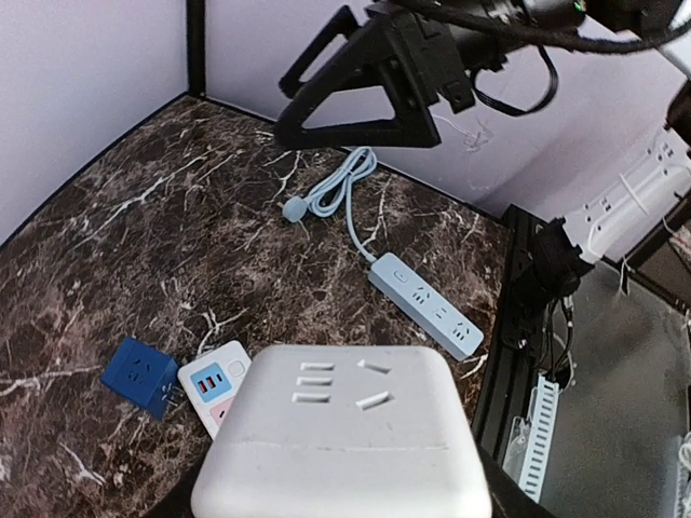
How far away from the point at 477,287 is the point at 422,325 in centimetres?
12.8

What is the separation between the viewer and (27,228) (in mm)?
441

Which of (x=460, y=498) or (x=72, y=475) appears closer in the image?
(x=460, y=498)

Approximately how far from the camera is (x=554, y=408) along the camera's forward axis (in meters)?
0.427

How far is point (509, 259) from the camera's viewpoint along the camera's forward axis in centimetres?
57.8

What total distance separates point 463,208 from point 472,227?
4.2 centimetres

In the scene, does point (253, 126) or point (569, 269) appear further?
point (253, 126)

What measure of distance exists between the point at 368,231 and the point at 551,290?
28.0 centimetres

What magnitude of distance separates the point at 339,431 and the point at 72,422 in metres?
0.415

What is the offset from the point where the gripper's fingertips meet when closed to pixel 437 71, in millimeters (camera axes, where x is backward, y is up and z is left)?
(-65, 144, -46)

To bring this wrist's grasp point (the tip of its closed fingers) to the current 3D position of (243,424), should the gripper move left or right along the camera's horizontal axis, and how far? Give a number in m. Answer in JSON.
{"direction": "left", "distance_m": 0.022}

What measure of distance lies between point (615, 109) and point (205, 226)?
26.34 inches

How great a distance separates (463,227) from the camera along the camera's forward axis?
600mm

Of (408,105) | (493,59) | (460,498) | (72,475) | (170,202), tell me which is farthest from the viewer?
(170,202)

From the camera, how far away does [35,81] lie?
1.234 ft

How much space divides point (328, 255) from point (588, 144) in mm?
480

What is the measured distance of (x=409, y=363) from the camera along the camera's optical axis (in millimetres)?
89

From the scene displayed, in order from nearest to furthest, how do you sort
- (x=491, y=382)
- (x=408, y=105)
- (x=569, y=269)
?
(x=408, y=105) < (x=569, y=269) < (x=491, y=382)

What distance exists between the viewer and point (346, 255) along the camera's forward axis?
522mm

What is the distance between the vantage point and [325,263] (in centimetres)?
50.6

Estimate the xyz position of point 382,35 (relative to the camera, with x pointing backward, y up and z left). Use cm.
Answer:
(-13.4, 9.3, -1.9)

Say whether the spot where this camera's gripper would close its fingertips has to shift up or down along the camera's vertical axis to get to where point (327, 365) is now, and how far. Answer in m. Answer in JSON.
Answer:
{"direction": "up", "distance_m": 0.028}

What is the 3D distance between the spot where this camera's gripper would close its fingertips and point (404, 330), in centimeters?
38.6

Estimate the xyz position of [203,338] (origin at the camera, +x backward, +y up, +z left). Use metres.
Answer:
(-0.412, -0.092, 0.157)

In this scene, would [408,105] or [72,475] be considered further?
[72,475]

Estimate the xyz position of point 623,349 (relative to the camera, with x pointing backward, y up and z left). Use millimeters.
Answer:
(-507, -158, -508)

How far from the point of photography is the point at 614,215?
0.347m
